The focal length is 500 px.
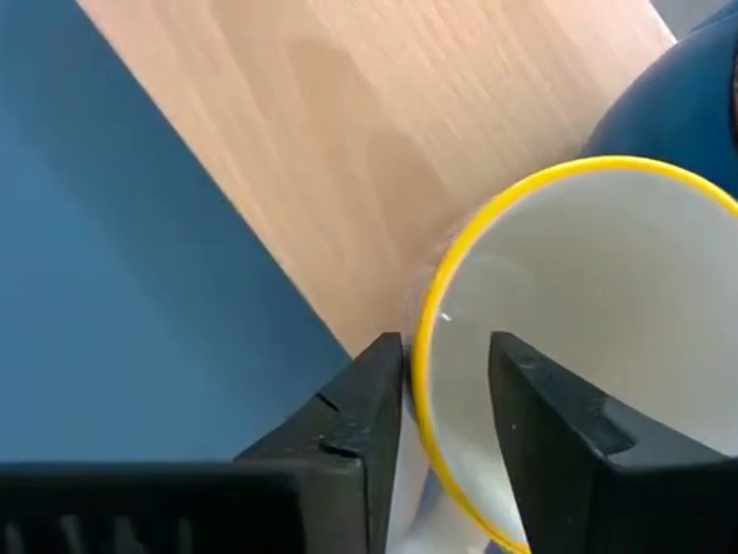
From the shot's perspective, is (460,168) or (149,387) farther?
(149,387)

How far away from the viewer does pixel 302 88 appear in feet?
0.65

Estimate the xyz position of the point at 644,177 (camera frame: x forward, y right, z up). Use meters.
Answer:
(0.099, 0.057, 0.021)

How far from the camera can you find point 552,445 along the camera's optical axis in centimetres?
6.9

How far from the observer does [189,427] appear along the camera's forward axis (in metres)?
0.23

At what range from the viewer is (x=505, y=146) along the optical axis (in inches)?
7.98

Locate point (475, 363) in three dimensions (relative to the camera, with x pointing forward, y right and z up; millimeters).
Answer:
(142, 31, -25)

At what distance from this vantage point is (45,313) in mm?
231

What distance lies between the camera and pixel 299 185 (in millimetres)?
196

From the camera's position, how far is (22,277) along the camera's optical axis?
23.0 centimetres

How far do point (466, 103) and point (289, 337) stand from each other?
5.15 inches

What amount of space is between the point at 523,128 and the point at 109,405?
0.714 feet

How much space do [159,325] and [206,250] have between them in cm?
4.0

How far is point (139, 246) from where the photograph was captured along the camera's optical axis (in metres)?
0.23

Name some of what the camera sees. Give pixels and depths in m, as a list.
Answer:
- wooden board [380,139]: 0.199 m

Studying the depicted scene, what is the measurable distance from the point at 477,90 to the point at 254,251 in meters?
0.12

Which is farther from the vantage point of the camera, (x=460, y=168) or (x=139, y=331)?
(x=139, y=331)
